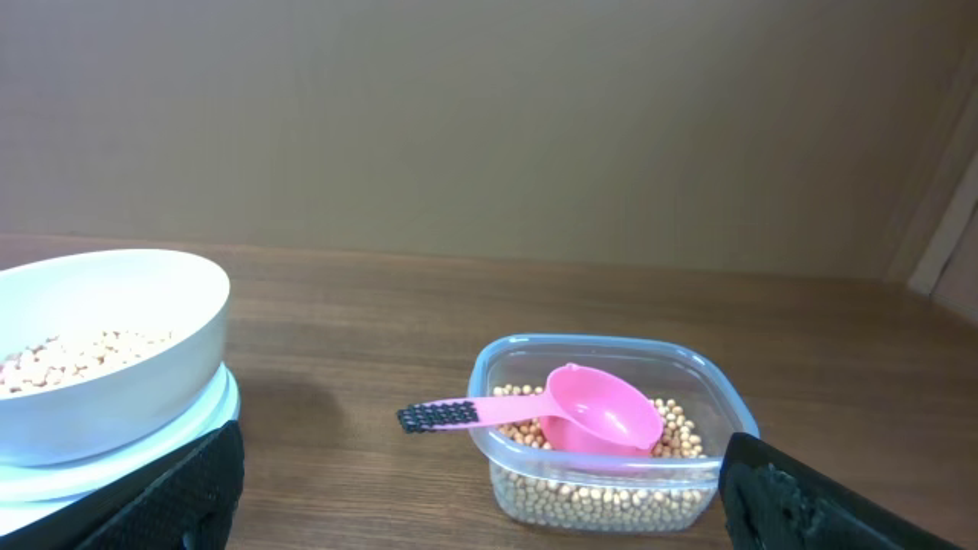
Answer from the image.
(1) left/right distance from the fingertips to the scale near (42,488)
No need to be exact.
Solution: left by 23 centimeters
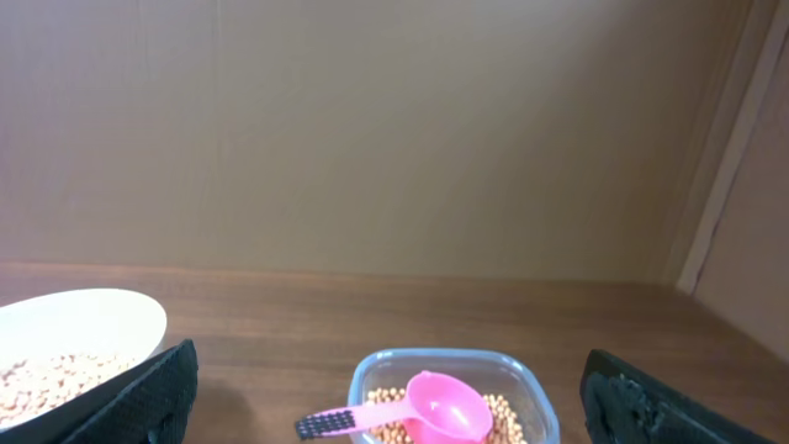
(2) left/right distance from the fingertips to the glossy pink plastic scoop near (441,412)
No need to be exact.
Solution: right by 4 centimeters
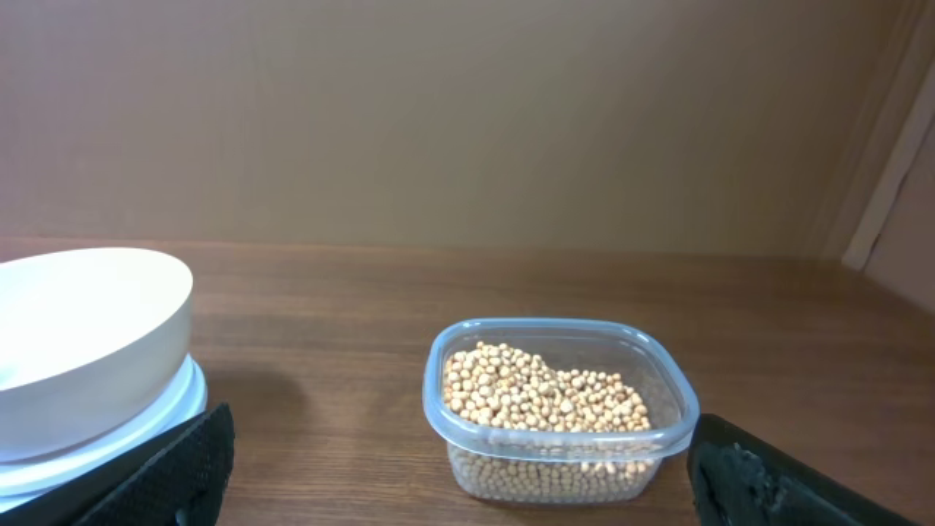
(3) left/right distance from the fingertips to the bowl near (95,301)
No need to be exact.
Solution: left by 28 centimeters
